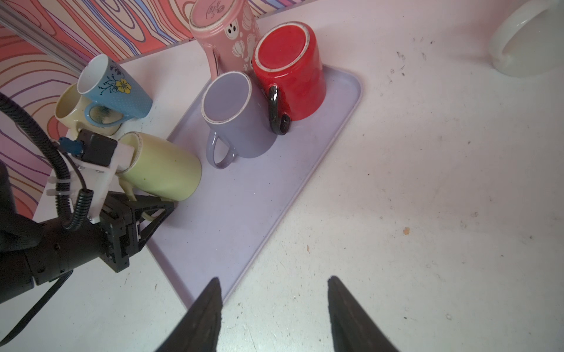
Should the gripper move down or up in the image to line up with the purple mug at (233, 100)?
up
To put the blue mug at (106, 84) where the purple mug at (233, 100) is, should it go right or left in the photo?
right
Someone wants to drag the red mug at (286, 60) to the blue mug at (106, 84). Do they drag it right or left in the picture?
left
